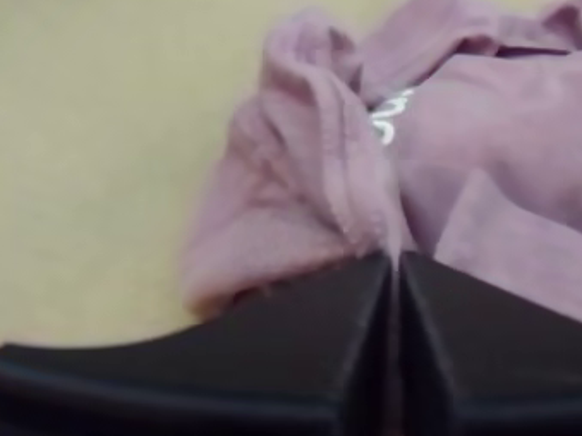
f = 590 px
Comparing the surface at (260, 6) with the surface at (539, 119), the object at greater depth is the surface at (260, 6).
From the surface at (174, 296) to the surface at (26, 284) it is 55 millimeters.
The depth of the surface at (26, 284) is 197 millimeters.
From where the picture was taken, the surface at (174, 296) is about 205 millimeters away.
